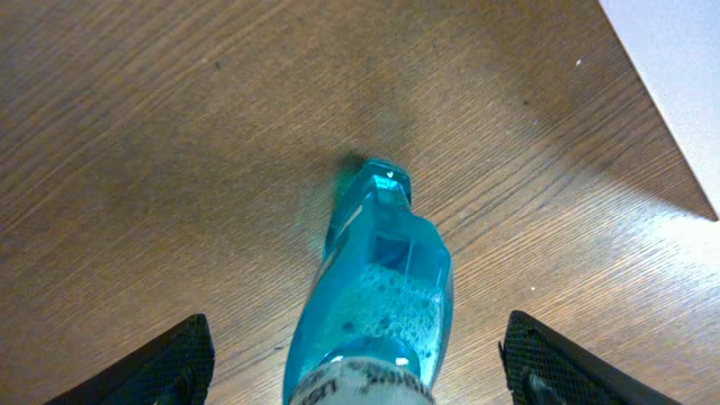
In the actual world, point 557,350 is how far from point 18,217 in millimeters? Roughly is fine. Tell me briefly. approx 305 millimetres
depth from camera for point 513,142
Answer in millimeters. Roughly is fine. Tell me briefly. Estimated at 203 millimetres.
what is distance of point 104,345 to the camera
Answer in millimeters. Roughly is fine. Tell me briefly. Close to 253 millimetres.
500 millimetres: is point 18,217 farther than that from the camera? nope
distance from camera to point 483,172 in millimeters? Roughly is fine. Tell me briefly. 209 millimetres from the camera.
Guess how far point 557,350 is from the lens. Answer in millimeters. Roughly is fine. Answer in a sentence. I'd estimate 72 millimetres.
